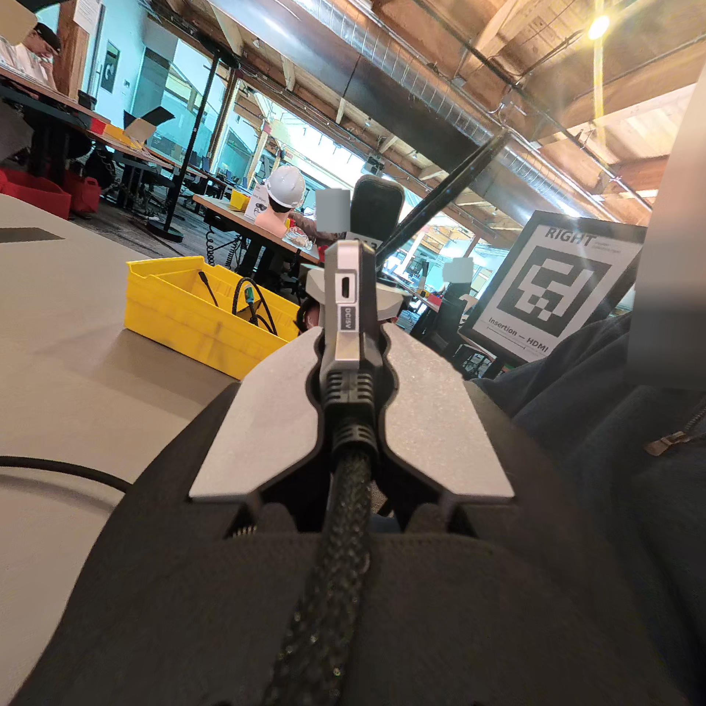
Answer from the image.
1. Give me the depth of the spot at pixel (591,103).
About 9.9ft from the camera.
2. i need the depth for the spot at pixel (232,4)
10.4ft or so.
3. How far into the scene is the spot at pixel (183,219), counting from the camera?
The spot at pixel (183,219) sits about 15.2ft away.
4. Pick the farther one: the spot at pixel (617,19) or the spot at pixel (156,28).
The spot at pixel (156,28) sits farther back.
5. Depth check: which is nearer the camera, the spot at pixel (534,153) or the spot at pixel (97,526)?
It looks like the spot at pixel (97,526) is nearer.
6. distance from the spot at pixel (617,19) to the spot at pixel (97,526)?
Somewhere around 13.7ft.
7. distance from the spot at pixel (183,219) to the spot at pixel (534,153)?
Roughly 16.2ft.
